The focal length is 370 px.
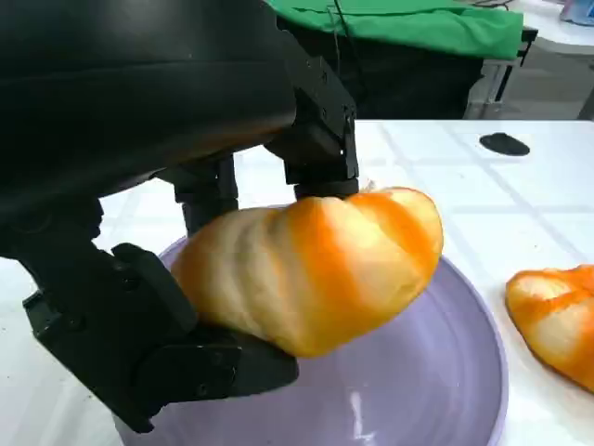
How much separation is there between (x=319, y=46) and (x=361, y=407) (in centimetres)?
58.9

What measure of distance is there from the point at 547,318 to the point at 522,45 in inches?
25.39

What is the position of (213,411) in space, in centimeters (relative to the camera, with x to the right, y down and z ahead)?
(-4.2, 8.8, 17.1)

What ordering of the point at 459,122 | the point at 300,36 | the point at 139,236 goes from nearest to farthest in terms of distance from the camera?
1. the point at 139,236
2. the point at 459,122
3. the point at 300,36

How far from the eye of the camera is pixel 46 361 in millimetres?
193

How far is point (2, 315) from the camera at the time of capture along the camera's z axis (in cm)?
21.6

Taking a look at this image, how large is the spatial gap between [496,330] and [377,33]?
56.6cm

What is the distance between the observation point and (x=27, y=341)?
20.2 centimetres

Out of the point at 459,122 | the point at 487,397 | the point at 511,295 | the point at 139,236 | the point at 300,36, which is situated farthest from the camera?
the point at 300,36

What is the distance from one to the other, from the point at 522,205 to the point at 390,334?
0.711 ft

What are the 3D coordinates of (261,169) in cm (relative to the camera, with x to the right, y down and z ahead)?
(-4.1, -5.6, 37.1)

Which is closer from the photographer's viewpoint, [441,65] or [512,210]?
[512,210]

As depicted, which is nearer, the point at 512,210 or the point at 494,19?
the point at 512,210

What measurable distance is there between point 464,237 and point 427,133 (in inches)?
8.26

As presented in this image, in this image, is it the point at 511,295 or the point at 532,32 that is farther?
the point at 532,32

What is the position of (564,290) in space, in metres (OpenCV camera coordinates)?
(0.148, 0.037, 0.204)

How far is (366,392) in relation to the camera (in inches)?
7.26

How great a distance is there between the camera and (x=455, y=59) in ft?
2.141

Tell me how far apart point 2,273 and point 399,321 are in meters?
0.261

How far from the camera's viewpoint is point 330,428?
170 millimetres

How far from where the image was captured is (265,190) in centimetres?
34.0

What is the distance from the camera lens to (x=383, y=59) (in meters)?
0.639

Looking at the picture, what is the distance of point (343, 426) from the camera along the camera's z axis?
17.1 centimetres
